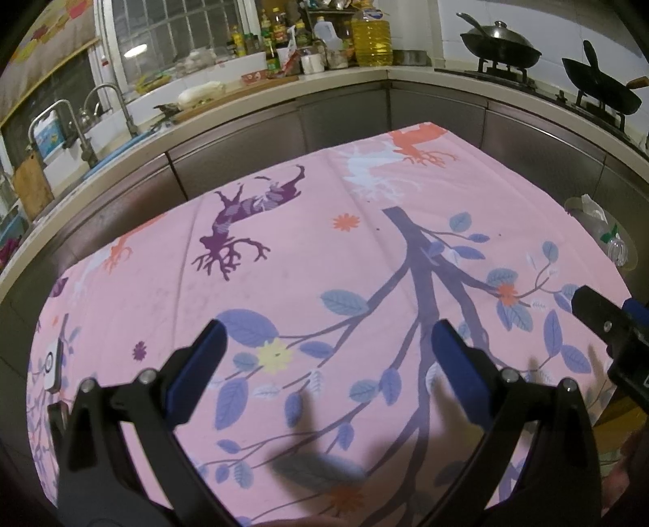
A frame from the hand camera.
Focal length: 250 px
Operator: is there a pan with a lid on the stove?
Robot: Yes, there's a lidded one.
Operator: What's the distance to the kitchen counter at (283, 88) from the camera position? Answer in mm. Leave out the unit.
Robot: 554
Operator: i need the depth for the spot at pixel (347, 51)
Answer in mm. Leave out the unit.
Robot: 808
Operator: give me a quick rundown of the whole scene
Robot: It's a kitchen seen through a wide-angle lens, with dark gripper jaws in the foreground over a pink cloth printed with trees, leaves and deer. Behind it a counter curves around with a sink and taps on the left, bottles and a jug of yellow oil at the back, and dark pans on a stove to the right. A window sits above the left part of the counter.
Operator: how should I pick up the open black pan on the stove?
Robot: Grip it by its handle and keep it level, treating it as hot until you've checked.
